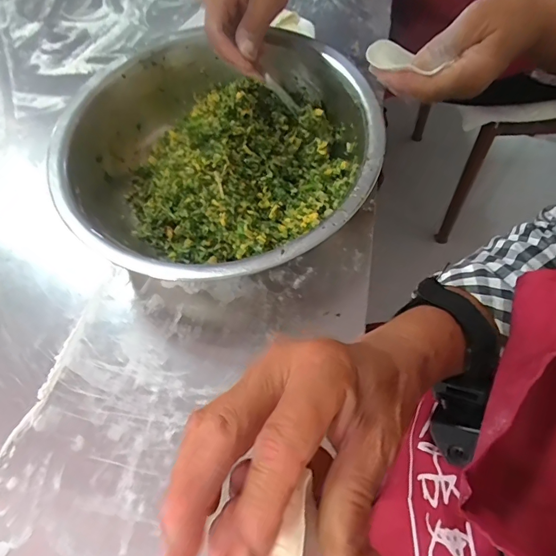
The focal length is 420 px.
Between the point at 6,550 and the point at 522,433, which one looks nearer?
the point at 522,433

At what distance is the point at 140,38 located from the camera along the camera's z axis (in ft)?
1.827

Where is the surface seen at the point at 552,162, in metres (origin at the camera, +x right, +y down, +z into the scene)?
(0.839, -0.353, 1.293)

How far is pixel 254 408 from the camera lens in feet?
0.548

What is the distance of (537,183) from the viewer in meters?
1.379

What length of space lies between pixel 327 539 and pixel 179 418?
0.703ft

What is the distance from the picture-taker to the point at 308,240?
0.316 metres

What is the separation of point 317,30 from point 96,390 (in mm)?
493

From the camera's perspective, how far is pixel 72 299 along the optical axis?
1.310ft

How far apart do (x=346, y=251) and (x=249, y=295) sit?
0.105 m

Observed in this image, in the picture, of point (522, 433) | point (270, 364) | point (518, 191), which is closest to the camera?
point (270, 364)

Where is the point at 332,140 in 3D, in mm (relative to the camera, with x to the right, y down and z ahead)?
(54, -138, 423)

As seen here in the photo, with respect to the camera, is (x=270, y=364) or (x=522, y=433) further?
(x=522, y=433)

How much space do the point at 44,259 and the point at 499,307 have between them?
40.3cm

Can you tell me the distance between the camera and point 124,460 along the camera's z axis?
1.085 ft

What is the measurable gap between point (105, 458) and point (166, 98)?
35.5cm

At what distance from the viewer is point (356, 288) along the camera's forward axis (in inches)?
15.32

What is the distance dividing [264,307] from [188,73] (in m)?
0.263

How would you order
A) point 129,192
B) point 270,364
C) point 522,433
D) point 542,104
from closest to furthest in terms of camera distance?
point 270,364, point 522,433, point 129,192, point 542,104

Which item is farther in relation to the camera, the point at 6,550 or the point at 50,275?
the point at 50,275

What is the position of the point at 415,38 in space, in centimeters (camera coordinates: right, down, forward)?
(20.9, -36.5, 64.4)

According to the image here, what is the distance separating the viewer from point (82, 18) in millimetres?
592

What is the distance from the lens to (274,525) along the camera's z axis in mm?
144
